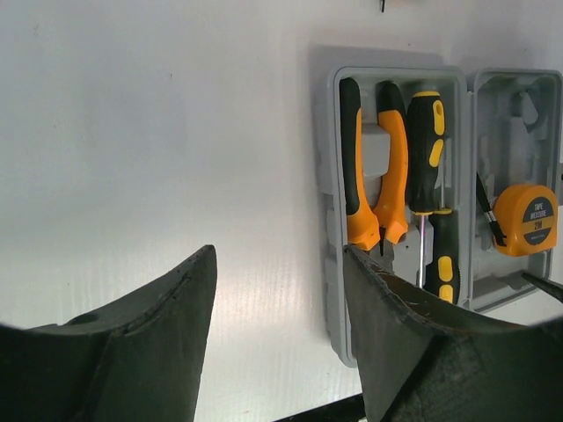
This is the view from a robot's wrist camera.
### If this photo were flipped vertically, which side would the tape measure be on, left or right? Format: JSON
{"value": "right"}

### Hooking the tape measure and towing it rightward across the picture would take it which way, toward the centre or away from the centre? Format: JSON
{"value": "away from the centre"}

